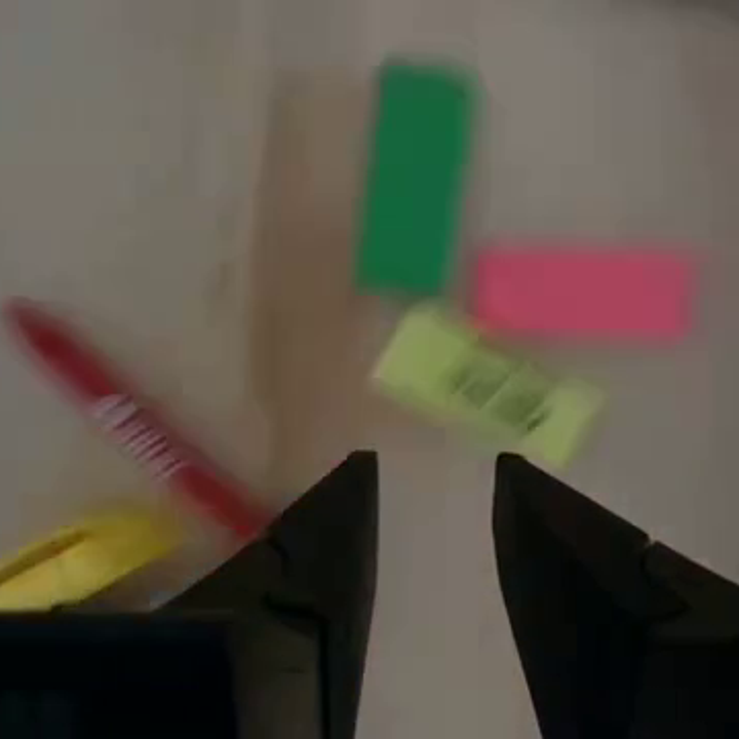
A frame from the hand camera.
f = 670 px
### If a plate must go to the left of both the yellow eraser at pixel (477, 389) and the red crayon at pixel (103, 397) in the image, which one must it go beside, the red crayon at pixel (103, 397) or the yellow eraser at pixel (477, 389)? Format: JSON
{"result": "the red crayon"}

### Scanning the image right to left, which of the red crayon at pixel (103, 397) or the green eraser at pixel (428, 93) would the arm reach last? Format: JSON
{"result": "the red crayon"}

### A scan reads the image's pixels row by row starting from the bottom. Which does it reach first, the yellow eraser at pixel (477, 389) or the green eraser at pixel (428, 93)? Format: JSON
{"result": "the yellow eraser"}

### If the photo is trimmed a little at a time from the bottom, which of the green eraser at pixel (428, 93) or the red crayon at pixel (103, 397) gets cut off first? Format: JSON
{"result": "the red crayon"}

